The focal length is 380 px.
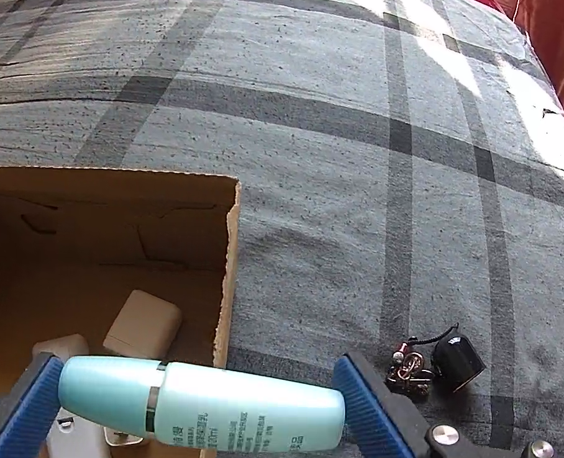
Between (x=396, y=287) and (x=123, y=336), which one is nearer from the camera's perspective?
(x=123, y=336)

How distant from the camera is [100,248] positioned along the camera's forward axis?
277 mm

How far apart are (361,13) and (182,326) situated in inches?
22.69

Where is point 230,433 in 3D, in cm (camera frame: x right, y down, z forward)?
(-1.2, 5.6, 9.5)

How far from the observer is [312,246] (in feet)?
1.073

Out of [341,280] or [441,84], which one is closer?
[341,280]

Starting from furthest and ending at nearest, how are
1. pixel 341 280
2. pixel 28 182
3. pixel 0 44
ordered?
1. pixel 0 44
2. pixel 341 280
3. pixel 28 182

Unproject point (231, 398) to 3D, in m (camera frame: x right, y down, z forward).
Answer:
(-0.012, 0.046, 0.097)

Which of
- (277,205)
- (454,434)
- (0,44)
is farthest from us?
(0,44)

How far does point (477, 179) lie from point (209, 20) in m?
0.436

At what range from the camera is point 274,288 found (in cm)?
30.6

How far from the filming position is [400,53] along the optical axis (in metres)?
0.522

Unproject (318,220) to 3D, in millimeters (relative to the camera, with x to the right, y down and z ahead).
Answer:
(33, -8, 342)

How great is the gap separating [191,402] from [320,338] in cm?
20.3

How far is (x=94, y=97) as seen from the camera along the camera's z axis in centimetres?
40.7

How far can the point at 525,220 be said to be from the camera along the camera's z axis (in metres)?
0.382

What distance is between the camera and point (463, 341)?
272 mm

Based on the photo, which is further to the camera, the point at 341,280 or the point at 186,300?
the point at 341,280

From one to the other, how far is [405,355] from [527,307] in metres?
0.158

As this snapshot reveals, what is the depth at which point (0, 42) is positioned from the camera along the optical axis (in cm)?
48.6

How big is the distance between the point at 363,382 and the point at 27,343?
10.67 inches

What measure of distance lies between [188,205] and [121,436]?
0.513 feet

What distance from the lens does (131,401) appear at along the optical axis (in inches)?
3.62
